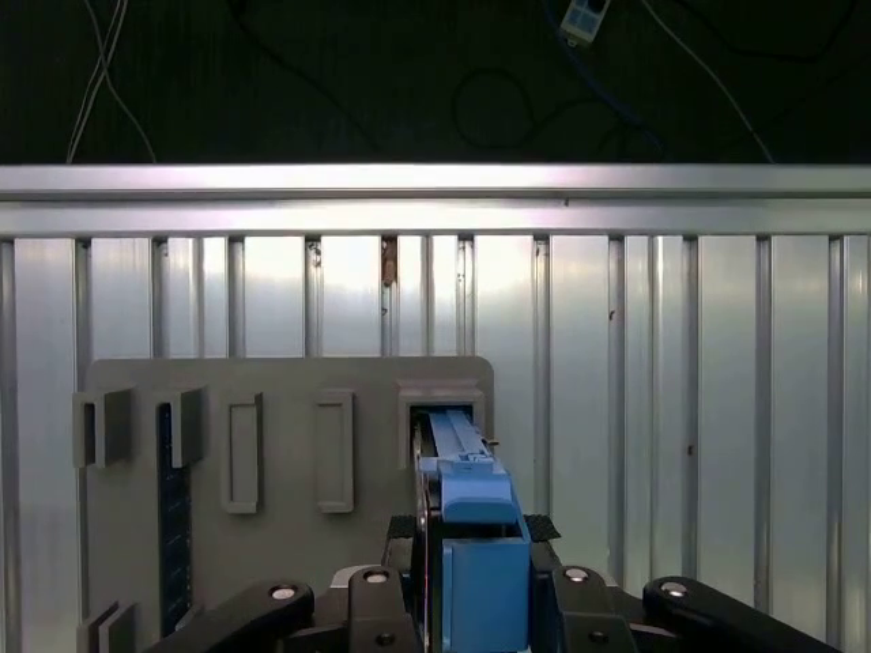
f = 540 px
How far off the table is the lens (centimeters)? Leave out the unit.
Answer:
28
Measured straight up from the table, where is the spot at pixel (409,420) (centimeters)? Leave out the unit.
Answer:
4
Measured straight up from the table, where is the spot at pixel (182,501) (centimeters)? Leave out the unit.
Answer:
2
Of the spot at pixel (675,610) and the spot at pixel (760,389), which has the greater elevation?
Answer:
spot at pixel (675,610)
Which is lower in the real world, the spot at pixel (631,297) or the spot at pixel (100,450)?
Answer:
spot at pixel (631,297)
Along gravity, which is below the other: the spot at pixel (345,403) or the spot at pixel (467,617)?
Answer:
spot at pixel (345,403)
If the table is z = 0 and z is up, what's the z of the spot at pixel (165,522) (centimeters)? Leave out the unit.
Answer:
3
